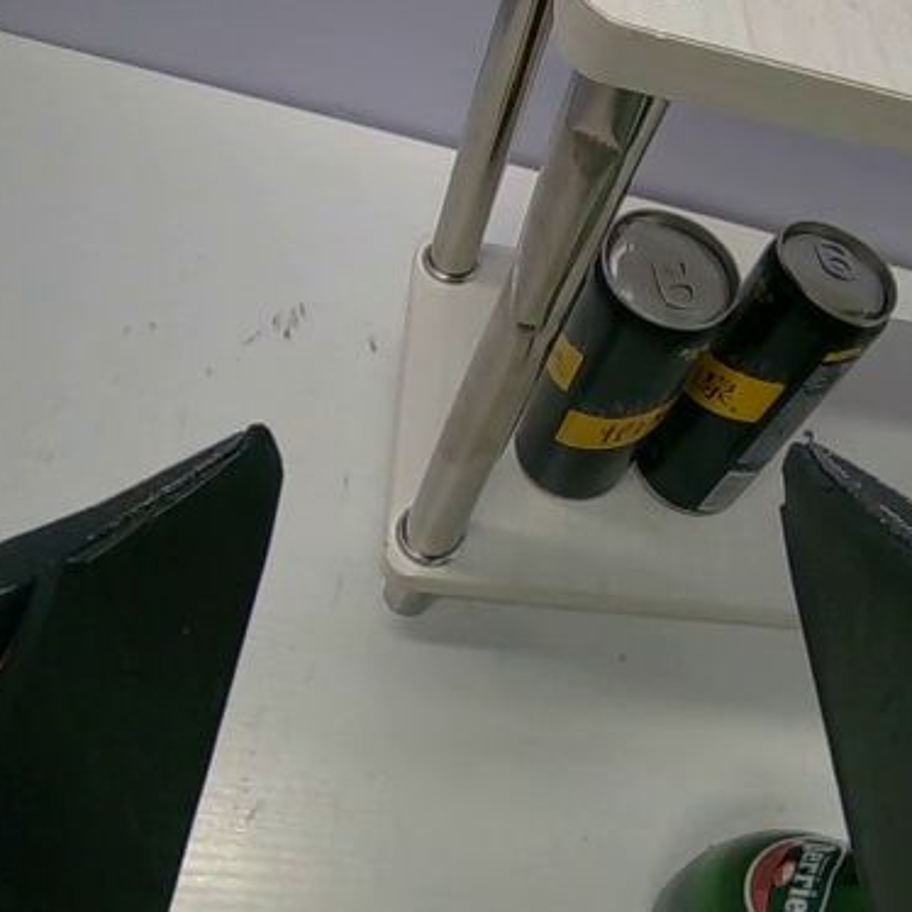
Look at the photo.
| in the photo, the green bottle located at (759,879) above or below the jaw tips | below |
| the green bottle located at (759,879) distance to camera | 13.5 in |
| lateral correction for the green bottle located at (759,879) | right 3.0 in |
